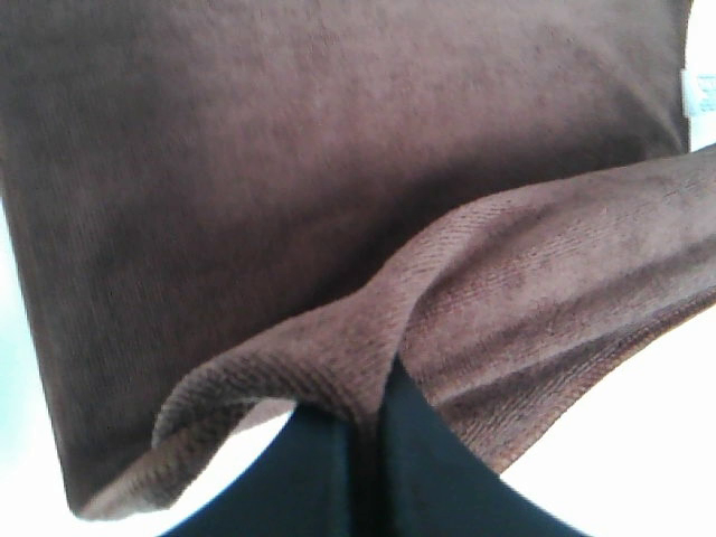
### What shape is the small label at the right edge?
The visible part of the label looks roughly rectangular.

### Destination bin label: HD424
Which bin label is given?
The destination bin label is HD424.

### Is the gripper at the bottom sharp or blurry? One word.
Blurry

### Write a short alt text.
A brown cloth lies partly folded on a bright white surface, with a dark gripper at the bottom of the view.

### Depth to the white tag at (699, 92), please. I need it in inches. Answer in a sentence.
The white tag at (699, 92) sits about 12.5 inches away.

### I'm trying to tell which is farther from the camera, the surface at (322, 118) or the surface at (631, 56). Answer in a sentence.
The farther one is the surface at (631, 56).

